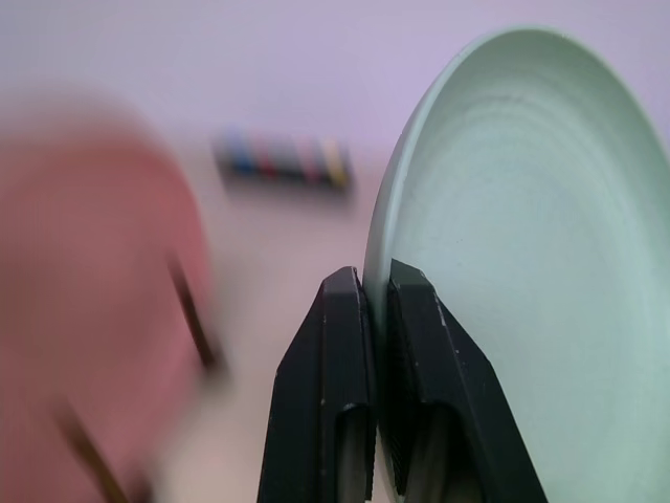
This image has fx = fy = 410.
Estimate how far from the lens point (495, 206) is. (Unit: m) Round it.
about 0.14 m
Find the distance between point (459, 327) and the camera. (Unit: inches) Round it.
about 3 in
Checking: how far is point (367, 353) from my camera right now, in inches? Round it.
about 3 in
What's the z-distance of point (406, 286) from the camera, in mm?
about 78 mm
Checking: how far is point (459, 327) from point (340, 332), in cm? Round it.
about 2 cm
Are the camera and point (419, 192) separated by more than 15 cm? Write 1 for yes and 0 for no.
0
